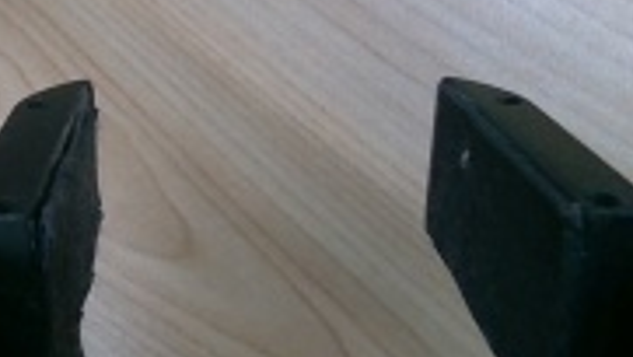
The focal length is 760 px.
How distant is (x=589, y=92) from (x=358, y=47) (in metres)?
0.048

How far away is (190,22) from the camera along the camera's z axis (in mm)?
156

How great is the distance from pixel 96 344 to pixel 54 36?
64 millimetres

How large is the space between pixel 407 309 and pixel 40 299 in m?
0.100

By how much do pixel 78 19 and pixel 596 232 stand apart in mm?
115

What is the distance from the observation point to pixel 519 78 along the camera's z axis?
16.3cm

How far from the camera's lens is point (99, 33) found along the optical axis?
15.4 centimetres

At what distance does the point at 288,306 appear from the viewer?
0.157 meters

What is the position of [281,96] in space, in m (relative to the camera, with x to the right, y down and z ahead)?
(-0.008, -0.017, 0.158)

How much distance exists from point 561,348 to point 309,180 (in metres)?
0.083

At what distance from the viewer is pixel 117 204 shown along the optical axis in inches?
6.05

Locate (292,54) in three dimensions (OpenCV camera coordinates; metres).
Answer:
(-0.005, -0.026, 0.158)

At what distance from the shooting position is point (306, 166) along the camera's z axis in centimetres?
15.8

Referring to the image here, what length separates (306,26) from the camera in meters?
0.158

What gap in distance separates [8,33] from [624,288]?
12.6 cm

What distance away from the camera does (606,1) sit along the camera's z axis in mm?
165

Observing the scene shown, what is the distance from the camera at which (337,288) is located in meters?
0.158

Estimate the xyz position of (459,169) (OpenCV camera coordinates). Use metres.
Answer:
(0.017, -0.001, 0.099)
